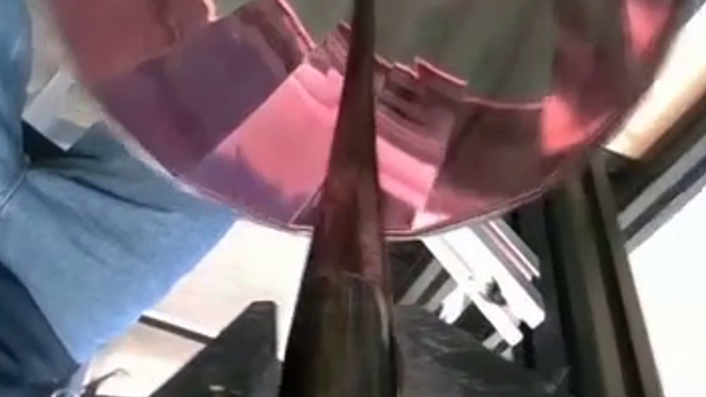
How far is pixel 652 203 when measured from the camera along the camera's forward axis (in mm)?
274

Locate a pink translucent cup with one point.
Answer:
[209,95]

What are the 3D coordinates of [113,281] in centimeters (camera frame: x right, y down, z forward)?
(-28.5, 9.9, 73.7)

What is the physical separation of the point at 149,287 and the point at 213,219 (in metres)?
0.12

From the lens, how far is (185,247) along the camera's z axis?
29.01 inches

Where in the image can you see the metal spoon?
[354, 157]

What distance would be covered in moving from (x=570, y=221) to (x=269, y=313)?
13.5cm

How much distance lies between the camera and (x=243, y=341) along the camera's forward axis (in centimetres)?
8.5

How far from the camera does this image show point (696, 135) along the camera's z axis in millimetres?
256

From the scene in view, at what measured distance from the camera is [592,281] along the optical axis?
7.45 inches

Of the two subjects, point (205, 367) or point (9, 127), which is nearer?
point (205, 367)

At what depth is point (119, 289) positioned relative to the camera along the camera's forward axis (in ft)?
2.45

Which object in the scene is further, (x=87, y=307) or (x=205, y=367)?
(x=87, y=307)

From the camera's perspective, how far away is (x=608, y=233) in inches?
8.08

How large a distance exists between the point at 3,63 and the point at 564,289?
609mm

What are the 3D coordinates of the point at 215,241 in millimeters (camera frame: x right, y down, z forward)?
(-166, 52, 760)

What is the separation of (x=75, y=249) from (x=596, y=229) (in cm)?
64.4

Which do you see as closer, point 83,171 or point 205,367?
point 205,367

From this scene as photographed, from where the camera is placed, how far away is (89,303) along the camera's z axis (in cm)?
75.5
